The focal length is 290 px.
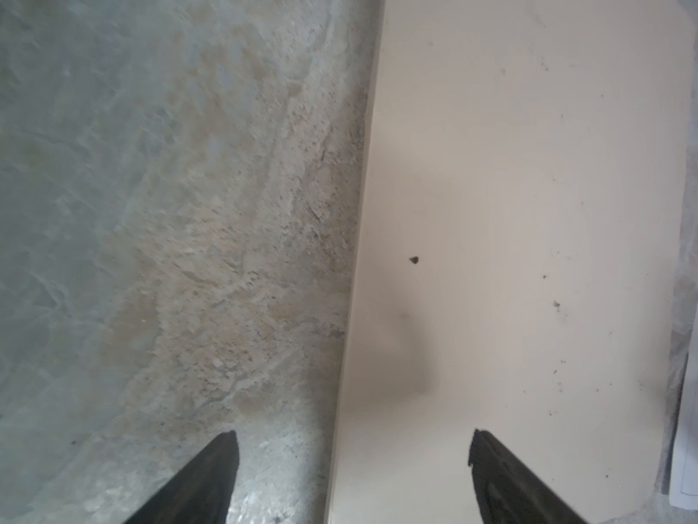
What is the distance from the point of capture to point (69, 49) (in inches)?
3.72

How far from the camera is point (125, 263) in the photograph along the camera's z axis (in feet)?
0.317

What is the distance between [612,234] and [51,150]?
0.255m

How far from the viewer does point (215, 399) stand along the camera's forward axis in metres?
0.103

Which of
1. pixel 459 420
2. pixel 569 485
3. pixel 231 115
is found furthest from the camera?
pixel 569 485

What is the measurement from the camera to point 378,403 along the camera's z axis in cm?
12.3

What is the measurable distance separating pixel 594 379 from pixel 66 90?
26.3 cm

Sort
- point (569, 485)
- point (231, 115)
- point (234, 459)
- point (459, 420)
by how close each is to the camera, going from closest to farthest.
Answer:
point (234, 459), point (231, 115), point (459, 420), point (569, 485)

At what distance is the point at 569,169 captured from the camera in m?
0.154

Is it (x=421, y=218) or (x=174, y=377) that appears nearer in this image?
(x=174, y=377)

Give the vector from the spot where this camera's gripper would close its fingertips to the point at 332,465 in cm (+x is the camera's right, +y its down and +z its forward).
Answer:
(-0.9, 2.2, 2.5)

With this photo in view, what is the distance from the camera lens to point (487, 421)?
0.135 metres

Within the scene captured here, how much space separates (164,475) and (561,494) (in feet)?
0.642

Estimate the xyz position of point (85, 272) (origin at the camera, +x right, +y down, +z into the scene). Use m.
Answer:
(-0.082, 0.003, 0.093)

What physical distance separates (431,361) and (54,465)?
5.27 inches

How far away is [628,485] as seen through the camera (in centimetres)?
17.6

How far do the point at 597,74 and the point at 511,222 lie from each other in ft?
0.341

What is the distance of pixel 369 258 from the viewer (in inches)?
4.82

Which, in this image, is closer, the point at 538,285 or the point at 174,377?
the point at 174,377

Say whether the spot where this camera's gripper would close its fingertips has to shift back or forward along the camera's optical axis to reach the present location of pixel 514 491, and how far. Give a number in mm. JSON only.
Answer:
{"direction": "back", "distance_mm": 26}

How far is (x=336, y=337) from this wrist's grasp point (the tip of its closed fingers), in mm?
39

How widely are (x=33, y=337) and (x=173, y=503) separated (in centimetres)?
6.8

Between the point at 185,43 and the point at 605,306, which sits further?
the point at 605,306

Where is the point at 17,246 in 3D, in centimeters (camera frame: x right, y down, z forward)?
(-9.7, -0.4, 8.8)

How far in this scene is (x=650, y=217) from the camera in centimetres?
18.4

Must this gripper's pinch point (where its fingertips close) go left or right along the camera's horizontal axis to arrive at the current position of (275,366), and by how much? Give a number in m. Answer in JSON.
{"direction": "left", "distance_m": 0.030}

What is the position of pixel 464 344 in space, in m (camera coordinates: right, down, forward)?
(0.053, 0.036, 0.131)
